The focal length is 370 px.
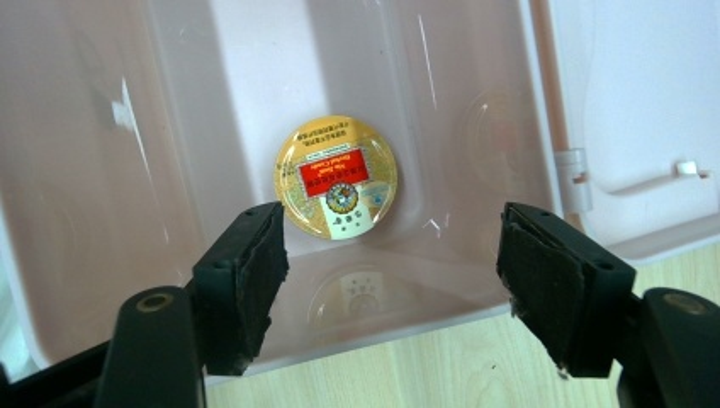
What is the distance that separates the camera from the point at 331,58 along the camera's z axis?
226 mm

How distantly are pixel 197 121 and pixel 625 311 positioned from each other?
222mm

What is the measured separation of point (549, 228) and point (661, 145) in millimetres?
126

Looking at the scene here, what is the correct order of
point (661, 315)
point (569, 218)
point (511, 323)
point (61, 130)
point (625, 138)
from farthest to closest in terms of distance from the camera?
point (511, 323), point (61, 130), point (625, 138), point (569, 218), point (661, 315)

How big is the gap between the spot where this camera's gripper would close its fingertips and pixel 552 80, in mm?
70

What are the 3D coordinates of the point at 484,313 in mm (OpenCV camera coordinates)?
(32, 28, 93)

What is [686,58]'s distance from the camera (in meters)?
0.163

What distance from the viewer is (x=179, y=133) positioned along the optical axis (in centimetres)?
21.9

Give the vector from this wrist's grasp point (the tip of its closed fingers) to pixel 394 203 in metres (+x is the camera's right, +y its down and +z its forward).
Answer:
(0.014, -0.007, 0.123)

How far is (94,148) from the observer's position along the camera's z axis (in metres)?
0.214

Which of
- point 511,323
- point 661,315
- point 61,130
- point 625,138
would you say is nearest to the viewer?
point 661,315

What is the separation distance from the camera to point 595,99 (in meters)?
0.150

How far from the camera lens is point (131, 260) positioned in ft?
0.725

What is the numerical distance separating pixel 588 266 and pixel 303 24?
211 mm

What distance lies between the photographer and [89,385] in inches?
2.42

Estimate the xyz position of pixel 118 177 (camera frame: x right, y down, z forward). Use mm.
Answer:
(-143, -15, 217)

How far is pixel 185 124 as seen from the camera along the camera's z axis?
220 millimetres

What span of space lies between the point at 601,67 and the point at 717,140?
0.231ft

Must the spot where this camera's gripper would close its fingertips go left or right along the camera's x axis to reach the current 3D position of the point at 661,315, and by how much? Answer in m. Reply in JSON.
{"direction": "right", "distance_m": 0.040}

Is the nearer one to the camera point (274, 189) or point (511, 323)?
point (274, 189)

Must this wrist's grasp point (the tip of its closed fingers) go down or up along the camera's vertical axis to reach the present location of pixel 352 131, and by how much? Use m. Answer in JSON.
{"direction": "up", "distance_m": 0.047}

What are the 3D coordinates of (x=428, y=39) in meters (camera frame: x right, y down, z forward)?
(0.043, -0.102, 0.229)

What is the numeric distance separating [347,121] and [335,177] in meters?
0.032

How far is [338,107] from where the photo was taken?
228 millimetres

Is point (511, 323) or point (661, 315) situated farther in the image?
point (511, 323)
